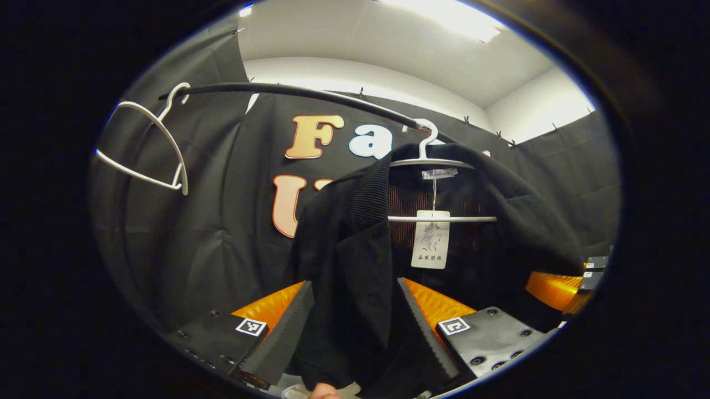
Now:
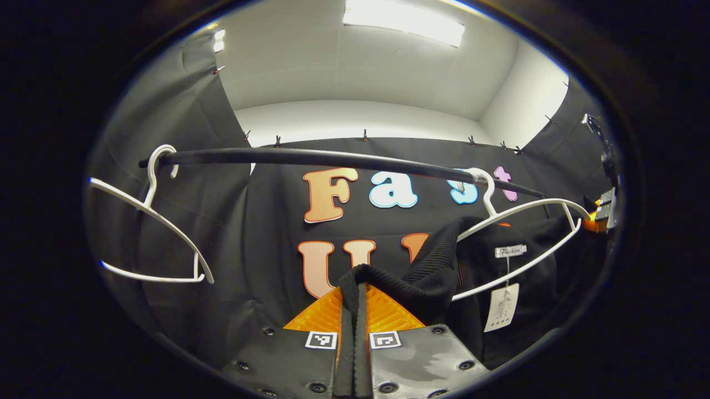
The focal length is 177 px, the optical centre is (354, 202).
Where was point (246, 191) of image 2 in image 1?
[238, 127]
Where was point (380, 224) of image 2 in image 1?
[352, 169]
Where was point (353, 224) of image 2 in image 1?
[328, 165]
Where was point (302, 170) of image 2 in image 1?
[293, 113]
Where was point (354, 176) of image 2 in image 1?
[340, 124]
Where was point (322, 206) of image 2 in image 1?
[304, 145]
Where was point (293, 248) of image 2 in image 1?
[269, 181]
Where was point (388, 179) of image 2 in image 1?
[371, 132]
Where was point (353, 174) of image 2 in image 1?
[339, 122]
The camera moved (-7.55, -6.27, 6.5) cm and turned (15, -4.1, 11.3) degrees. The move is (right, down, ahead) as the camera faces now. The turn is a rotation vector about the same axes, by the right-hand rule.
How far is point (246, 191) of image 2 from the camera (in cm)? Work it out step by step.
Same point in image 1: (238, 127)
Lens distortion: too large to triangulate
Depth by eye: about 86.5 cm
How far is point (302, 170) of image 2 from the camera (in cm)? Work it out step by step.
Same point in image 1: (293, 113)
Lens distortion: too large to triangulate
Depth by eye: about 93.3 cm
